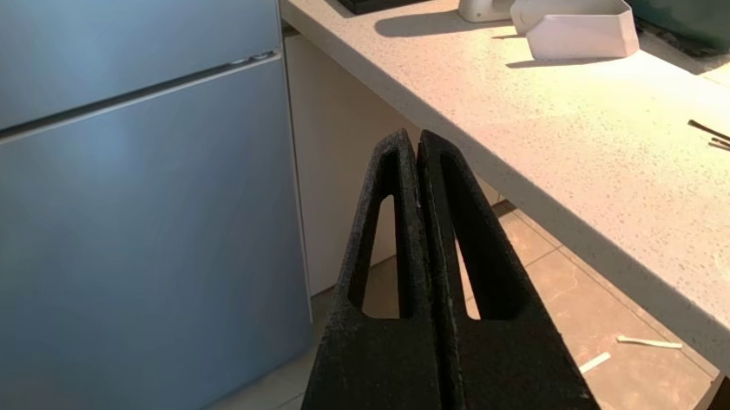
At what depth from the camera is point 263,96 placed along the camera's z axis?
851 millimetres

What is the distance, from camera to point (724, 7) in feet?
2.177

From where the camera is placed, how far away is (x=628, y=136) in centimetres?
58.7

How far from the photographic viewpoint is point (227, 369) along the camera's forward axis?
1.216 meters

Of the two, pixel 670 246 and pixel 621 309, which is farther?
pixel 621 309

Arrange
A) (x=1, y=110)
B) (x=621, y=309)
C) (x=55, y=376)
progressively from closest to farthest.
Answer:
(x=1, y=110) < (x=55, y=376) < (x=621, y=309)

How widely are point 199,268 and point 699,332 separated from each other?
77.8cm

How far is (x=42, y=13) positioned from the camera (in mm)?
616

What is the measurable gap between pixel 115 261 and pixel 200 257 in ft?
0.464

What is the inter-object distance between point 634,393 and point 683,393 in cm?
11.4

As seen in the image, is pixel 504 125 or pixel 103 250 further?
pixel 103 250

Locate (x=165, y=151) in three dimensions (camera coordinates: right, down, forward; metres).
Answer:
(-0.290, -0.079, 0.812)

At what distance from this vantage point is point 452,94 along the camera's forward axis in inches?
25.55

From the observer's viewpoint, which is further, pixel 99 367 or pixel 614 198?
pixel 99 367

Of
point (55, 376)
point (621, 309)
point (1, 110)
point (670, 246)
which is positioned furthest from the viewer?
point (621, 309)

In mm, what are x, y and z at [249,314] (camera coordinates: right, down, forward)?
(-233, 215, 1142)

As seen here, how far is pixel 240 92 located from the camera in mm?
825

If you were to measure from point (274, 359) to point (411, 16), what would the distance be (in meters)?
0.835

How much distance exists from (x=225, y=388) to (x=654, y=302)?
1.004 meters

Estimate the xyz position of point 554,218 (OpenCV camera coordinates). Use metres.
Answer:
(0.172, 0.011, 0.519)

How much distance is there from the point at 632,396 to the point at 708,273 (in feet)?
3.182

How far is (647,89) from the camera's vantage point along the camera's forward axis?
65.3cm

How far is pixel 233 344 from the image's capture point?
1174mm
